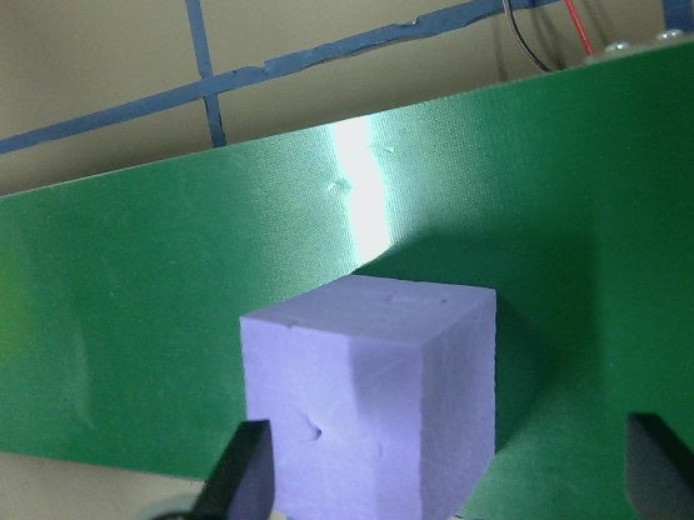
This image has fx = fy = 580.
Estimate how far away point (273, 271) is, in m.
0.233
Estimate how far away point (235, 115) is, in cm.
31.5
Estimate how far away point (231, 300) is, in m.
0.246
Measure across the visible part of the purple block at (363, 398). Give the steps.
True span ≈ 7.9 cm
Opposite edges: (246, 398), (493, 398)
Span in pixels = 493 - 246 = 247 px
